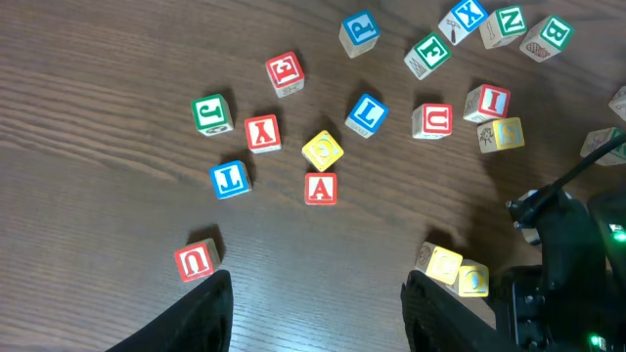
Question: Work out how far pixel [360, 54] is from the camera's viewpoint. Give it in inches.
Answer: 13.5 in

Question: What distance is pixel [125, 189] from the camera at in inches?
Answer: 12.7 in

Question: How far into the scene is pixel [494, 252], counting from the camera in inches?
Answer: 13.5 in

Question: Length of the straight line joining pixel [360, 54] and pixel [147, 223] in inches?
Answer: 11.2 in

